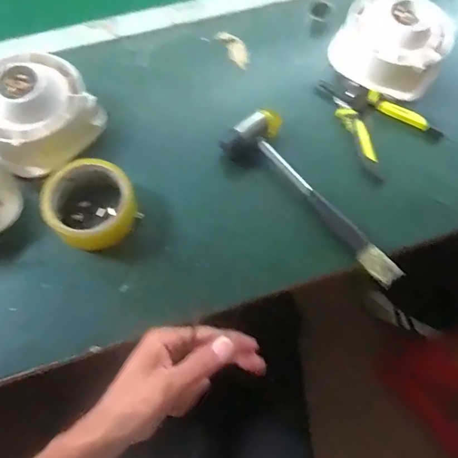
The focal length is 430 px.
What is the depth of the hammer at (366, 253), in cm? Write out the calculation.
Opposite edges: (248, 115), (386, 288)
Actual size across the line of sight ~ 25.8 cm
Size in the image = sqrt((386 - 248)**2 + (288 - 115)**2) = 221 px
Depth = focal length * actual size / size in the image = 430 * 25.8 / 221 = 50.2 cm
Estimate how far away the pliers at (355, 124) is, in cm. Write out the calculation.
Opposite edges: (315, 86), (383, 180)
Actual size across the line of sight ~ 14.8 cm
Size in the image = sqrt((383 - 315)**2 + (180 - 86)**2) = 116 px
Depth = focal length * actual size / size in the image = 430 * 14.8 / 116 = 54.9 cm
